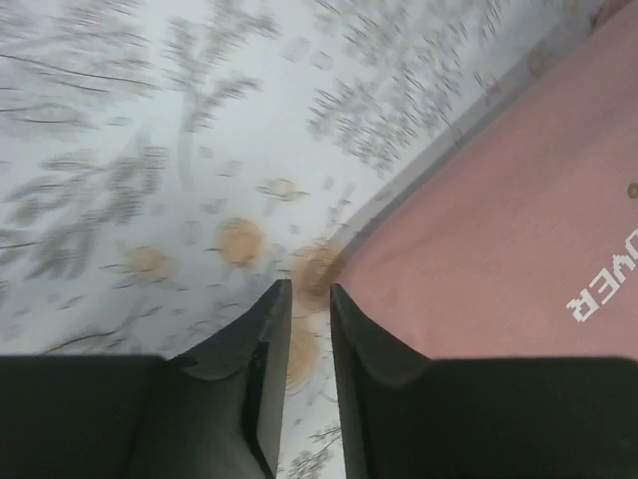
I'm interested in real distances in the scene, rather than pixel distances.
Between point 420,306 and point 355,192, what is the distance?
59 mm

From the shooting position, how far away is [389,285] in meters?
0.175

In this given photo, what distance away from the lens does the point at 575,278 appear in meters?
0.170

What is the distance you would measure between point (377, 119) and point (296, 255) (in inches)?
2.76

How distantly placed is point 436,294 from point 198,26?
0.483 ft

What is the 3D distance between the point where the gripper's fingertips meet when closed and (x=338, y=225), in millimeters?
40

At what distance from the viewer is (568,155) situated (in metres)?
0.170

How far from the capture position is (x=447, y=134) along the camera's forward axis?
0.181 meters

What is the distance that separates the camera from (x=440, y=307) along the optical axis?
173 mm

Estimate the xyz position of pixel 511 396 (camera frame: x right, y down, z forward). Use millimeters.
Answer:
(16, 12, 31)

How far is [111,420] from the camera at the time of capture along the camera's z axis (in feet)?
0.100

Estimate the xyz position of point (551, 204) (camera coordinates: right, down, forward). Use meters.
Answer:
(0.106, -0.017, 0.170)

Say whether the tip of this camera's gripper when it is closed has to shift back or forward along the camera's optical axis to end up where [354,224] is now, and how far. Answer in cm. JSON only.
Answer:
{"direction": "forward", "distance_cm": 2.9}

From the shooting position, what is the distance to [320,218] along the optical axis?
0.174 metres

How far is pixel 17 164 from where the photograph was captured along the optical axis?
0.143 meters

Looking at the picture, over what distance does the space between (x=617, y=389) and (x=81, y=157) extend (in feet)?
0.550

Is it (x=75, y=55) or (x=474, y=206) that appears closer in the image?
(x=75, y=55)

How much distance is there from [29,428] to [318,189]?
0.149m

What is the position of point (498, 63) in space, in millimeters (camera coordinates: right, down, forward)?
(88, -84, 181)

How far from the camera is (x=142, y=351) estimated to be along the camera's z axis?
16.5 centimetres

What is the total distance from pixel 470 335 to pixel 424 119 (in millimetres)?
99

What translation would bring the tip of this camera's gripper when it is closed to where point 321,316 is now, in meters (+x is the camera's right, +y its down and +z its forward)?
(0.006, 0.016, 0.033)

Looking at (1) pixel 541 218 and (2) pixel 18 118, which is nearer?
(2) pixel 18 118

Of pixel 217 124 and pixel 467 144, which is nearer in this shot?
pixel 217 124

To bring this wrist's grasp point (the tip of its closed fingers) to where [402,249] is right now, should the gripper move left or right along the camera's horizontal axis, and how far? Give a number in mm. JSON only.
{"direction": "right", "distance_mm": 42}
